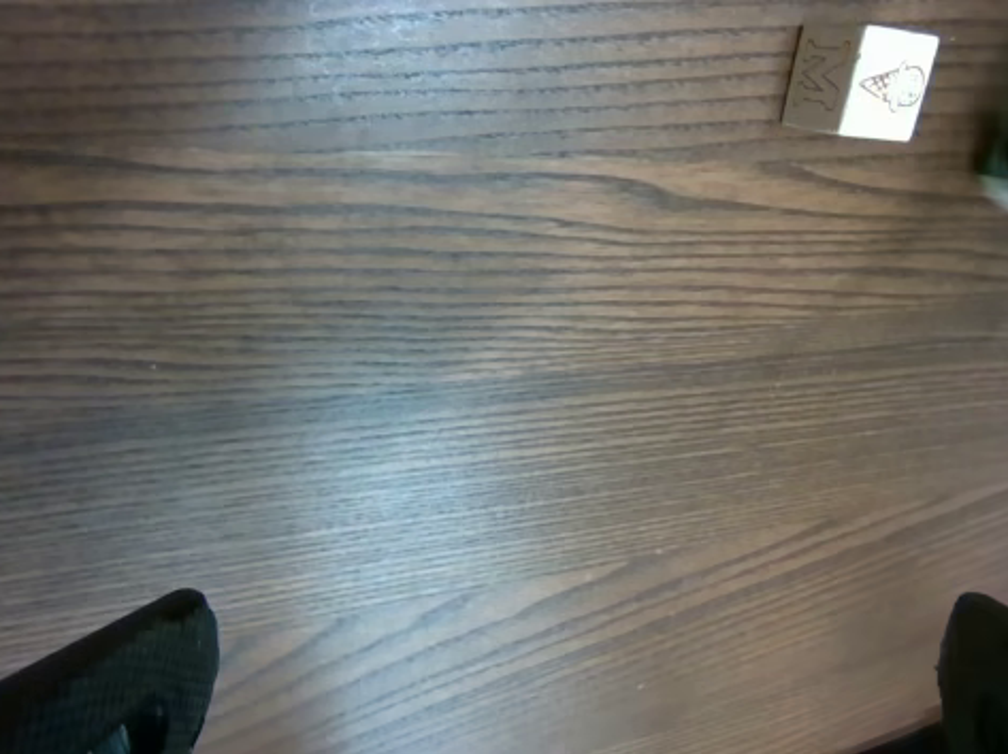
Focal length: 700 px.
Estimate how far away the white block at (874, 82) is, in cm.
21.2
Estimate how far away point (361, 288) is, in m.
0.203
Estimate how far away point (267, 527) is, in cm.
22.6
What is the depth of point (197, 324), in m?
0.191
